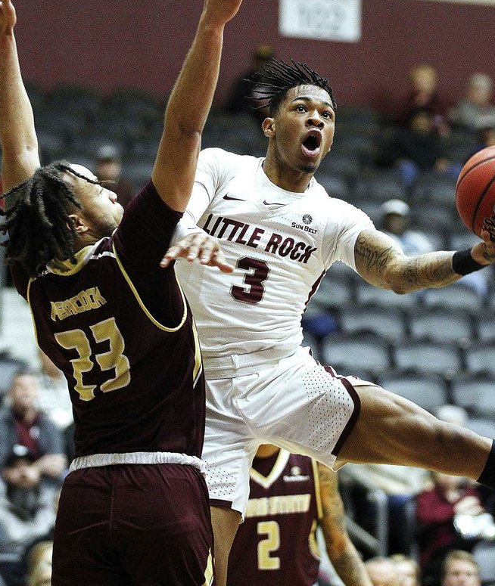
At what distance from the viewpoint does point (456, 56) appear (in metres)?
18.1

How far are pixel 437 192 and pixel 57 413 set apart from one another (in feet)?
22.2

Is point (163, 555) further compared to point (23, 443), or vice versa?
point (23, 443)

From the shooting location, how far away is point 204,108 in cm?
354

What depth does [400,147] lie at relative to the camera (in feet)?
50.9

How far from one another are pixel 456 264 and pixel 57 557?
1.69 m

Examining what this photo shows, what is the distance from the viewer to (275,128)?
5068 mm

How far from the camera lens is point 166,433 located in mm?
3884

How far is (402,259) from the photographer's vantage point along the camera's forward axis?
15.2 ft

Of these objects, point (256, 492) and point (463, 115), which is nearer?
point (256, 492)

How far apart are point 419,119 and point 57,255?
12.7m

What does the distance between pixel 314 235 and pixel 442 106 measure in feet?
42.8

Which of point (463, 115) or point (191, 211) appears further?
point (463, 115)

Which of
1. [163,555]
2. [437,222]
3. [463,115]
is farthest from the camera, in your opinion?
[463,115]

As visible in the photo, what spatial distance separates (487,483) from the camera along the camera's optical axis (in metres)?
4.41

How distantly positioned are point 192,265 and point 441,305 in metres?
7.52

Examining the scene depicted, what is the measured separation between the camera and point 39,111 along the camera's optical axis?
14.1 metres

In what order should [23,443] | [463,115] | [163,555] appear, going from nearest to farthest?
1. [163,555]
2. [23,443]
3. [463,115]

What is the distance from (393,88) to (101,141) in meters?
6.01

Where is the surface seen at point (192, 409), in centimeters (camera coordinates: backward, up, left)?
(-395, -38, 18)

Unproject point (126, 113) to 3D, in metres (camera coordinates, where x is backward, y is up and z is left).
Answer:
(-14.98, 2.21, 1.48)

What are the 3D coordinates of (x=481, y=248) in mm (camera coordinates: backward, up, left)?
(-4245, 155, -811)

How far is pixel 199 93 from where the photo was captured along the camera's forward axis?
3.52m
